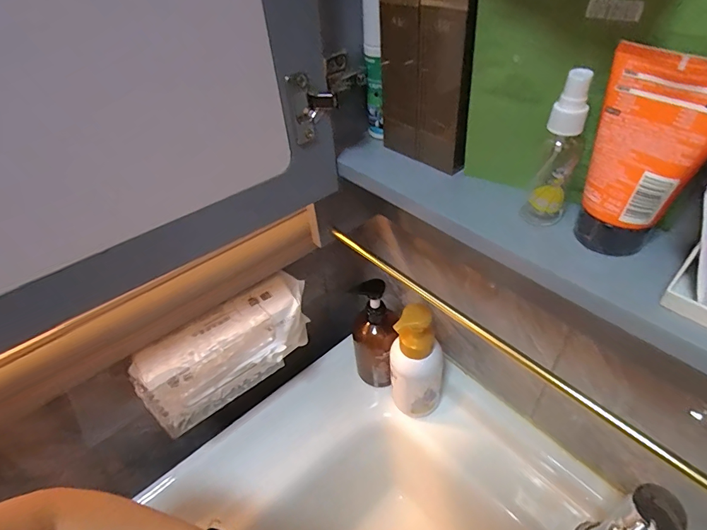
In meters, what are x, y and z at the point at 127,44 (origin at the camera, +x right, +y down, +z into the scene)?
(-0.084, -0.083, 0.152)

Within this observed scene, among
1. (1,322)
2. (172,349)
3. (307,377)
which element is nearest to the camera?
(1,322)

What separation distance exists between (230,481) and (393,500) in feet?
0.83

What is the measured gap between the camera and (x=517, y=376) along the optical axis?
552 millimetres

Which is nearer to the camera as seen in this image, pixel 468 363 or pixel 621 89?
pixel 621 89

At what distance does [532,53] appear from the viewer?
0.29m

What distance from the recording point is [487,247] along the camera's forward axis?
351mm

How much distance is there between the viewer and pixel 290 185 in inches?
15.92

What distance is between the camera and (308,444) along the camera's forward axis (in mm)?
625

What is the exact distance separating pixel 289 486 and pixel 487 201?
0.51 metres

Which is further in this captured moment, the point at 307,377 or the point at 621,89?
the point at 307,377

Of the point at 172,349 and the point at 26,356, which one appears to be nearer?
the point at 26,356

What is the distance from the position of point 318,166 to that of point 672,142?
0.931 feet

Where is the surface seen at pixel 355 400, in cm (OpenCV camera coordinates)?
(0.3, 22.1, 66.2)

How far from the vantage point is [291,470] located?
1.990ft

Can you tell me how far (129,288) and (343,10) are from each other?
1.047 ft

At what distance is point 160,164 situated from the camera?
0.915 feet

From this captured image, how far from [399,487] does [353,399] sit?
0.15 metres

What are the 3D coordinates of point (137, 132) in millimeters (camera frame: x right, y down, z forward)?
(-123, -75, 232)

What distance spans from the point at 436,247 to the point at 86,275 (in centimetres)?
41.1

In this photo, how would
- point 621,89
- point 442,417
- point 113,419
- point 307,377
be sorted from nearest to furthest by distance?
1. point 621,89
2. point 113,419
3. point 442,417
4. point 307,377

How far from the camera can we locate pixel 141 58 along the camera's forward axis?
0.17m

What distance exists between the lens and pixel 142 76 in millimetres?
185
